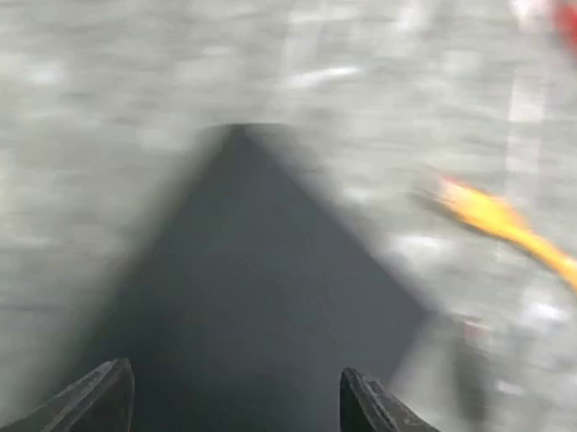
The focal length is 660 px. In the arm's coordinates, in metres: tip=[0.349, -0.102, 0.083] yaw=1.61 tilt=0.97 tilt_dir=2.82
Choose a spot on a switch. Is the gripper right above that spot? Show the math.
Switch: at (229, 281)
Spot straight below the gripper: (171, 363)
Gap right in the image ≈ 0.018 m
Gap up in the image ≈ 0.023 m
Image right, in the arm's axes = (cos(yaw), sin(yaw)) = (cos(1.61), sin(1.61)) = (-0.039, 0.999)
Image up, in the arm's axes = (-sin(yaw), cos(yaw)) = (-0.999, -0.039)
Move = gap right × image right + gap up × image up = 0.018 × (-0.039, 0.999) + 0.023 × (-0.999, -0.039) = (-0.024, 0.017) m
New position = tip + move = (0.349, -0.102) + (-0.024, 0.017) = (0.325, -0.085) m
Length of the move = √((-0.024)² + 0.017²) = 0.029 m
Lined up (within 0.02 m)? 0.029 ≥ 0.02, so no
